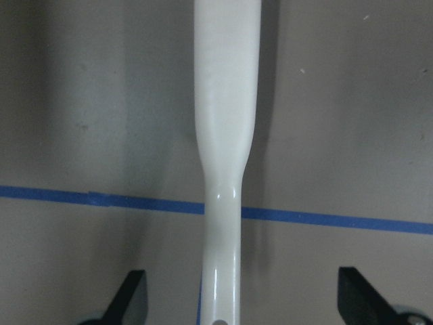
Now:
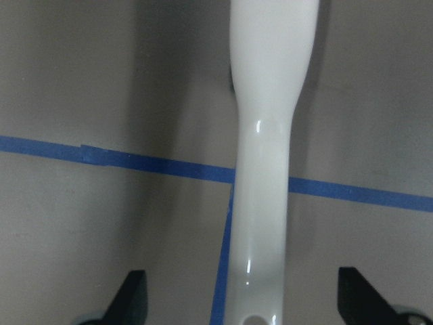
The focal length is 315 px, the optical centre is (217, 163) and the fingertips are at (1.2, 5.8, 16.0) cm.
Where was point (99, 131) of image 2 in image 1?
[101, 181]
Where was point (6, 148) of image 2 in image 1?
[29, 197]
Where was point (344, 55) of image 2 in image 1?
[288, 115]
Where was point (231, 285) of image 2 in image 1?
[203, 297]
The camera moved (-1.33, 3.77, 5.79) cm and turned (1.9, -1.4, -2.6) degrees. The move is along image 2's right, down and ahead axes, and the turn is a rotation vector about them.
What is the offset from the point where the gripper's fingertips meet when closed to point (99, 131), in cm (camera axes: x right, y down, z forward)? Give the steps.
Same point in image 1: (101, 181)
Lens distortion: small
Corrected for the turn = (101, 181) rotated by (-1.9, 1.4, 2.6) degrees = (108, 186)
Disparity in y = 186 - 131 = 55 px
Pixels from centre = 186 - 163 = 23 px
Depth = (focal length * move down - pixels from centre * move ahead) / disparity = (315 * 3.77 - 23 * 5.79) / 55 = (1187.55 - 133.17) / 55 = 1054.38 / 55 = 19.2 cm
Right of the camera = (x - centre x) * depth / focal length = (99 - 217) * 19.2 / 315 = -7.2 cm
Down from the camera = (y - centre y) * depth / focal length = (131 - 163) * 19.2 / 315 = -2.0 cm
From the fingertips = (right, down, depth) - fingertips = (-7.2, -2.0, 19.2) - (1.2, 5.8, 16.0) = (-8.4, -7.8, 3.2) cm
If I closed now, would that point be between the fingertips? no
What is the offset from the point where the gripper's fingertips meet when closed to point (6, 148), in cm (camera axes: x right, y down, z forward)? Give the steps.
Same point in image 1: (29, 197)
Lens distortion: small
Corrected for the turn = (29, 197) rotated by (-1.9, 1.4, 2.6) degrees = (37, 199)
Disparity in y = 199 - 148 = 51 px
Pixels from centre = 199 - 163 = 36 px
Depth = (focal length * move down - pixels from centre * move ahead) / disparity = (315 * 3.77 - 36 * 5.79) / 51 = (1187.55 - 208.44) / 51 = 979.11 / 51 = 19.2 cm
Right of the camera = (x - centre x) * depth / focal length = (6 - 217) * 19.2 / 315 = -12.9 cm
Down from the camera = (y - centre y) * depth / focal length = (148 - 163) * 19.2 / 315 = -0.9 cm
From the fingertips = (right, down, depth) - fingertips = (-12.9, -0.9, 19.2) - (1.2, 5.8, 16.0) = (-14.1, -6.7, 3.2) cm
If I closed now, would that point be between the fingertips? no
